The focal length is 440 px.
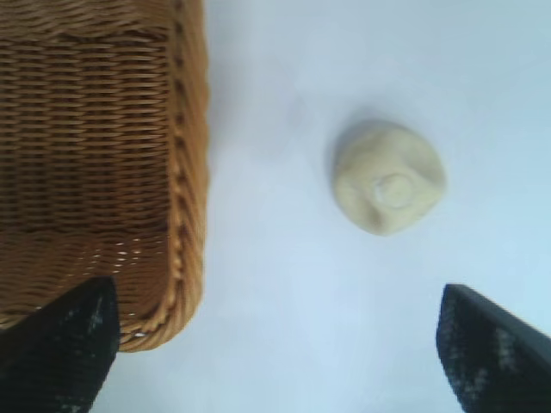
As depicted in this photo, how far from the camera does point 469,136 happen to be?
253 millimetres

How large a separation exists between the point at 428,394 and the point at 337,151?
167mm

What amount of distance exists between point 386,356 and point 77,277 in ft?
0.636

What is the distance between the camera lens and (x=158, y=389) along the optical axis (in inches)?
12.03

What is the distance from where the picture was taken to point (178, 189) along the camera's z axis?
0.184m

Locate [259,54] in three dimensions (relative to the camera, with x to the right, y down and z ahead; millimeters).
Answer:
(-11, -88, 258)

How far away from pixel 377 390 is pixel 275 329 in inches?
3.03

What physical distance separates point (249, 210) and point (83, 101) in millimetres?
122

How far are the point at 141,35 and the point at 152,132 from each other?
5.7 centimetres

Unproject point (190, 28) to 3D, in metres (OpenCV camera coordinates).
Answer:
(-0.035, -0.070, 0.175)

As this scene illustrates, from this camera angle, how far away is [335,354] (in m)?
0.288

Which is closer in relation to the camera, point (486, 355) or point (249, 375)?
point (486, 355)

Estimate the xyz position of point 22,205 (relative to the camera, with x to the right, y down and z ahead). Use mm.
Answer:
(-166, 1, 288)

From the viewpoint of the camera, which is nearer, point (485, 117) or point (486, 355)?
point (486, 355)

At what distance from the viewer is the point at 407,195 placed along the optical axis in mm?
263

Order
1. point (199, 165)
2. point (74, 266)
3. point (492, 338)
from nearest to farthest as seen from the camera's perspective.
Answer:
point (492, 338) → point (199, 165) → point (74, 266)

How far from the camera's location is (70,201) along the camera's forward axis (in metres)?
0.284

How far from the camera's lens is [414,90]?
0.828 ft

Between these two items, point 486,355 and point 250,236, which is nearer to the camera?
point 486,355

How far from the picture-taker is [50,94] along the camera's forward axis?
10.72 inches

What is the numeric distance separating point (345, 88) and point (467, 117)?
7.1cm

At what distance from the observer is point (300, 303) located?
11.23 inches

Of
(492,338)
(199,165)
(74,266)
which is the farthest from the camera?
(74,266)
